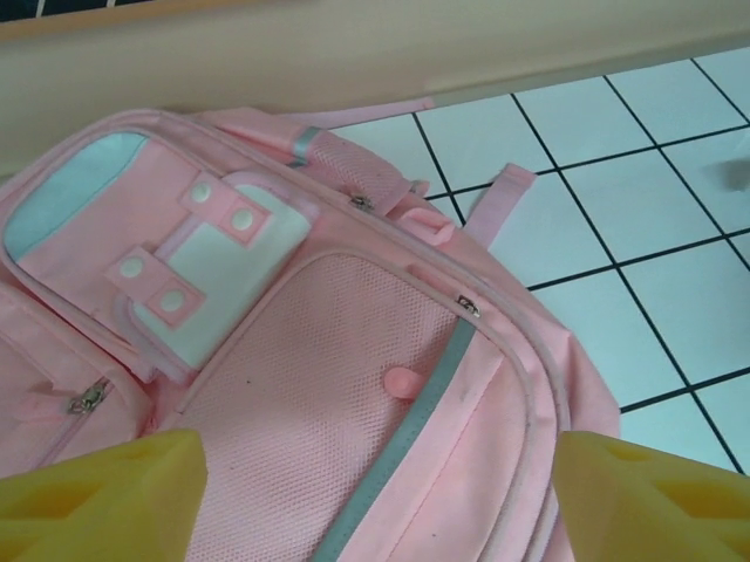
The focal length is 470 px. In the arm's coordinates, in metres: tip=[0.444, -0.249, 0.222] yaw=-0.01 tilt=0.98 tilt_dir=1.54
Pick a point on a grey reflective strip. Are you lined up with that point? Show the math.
Grey reflective strip: pixel (383, 467)
Spot straight below the gripper: (365, 502)
Gap right in the image ≈ 0.008 m
Gap up in the image ≈ 0.014 m
Image right, in the arm's axes = (cos(yaw), sin(yaw)) = (cos(-0.01), sin(-0.01)) = (1.000, -0.010)
Image up, in the arm's axes = (-sin(yaw), cos(yaw)) = (0.010, 1.000)
Move = gap right · image right + gap up · image up = 0.008 · (1.000, -0.010) + 0.014 · (0.010, 1.000) = (0.008, 0.014) m
New position = tip + move = (0.444, -0.249) + (0.008, 0.014) = (0.452, -0.235) m
Length of the move = √(0.008² + 0.014²) = 0.016 m
Lined up (within 0.02 m)? 0.016 < 0.02, so yes
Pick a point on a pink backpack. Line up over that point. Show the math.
Pink backpack: pixel (232, 275)
Spot straight below the gripper: (365, 502)
Gap right in the image ≈ -0.074 m
Gap up in the image ≈ 0.112 m
Image right, in the arm's axes = (cos(yaw), sin(yaw)) = (cos(-0.01), sin(-0.01)) = (1.000, -0.010)
Image up, in the arm's axes = (-sin(yaw), cos(yaw)) = (0.010, 1.000)
Move = gap right · image right + gap up · image up = -0.074 · (1.000, -0.010) + 0.112 · (0.010, 1.000) = (-0.073, 0.113) m
New position = tip + move = (0.444, -0.249) + (-0.073, 0.113) = (0.371, -0.136) m
Length of the move = √((-0.073)² + 0.113²) = 0.135 m
Lined up before moving (within 0.02 m)? 0.135 ≥ 0.02, so no
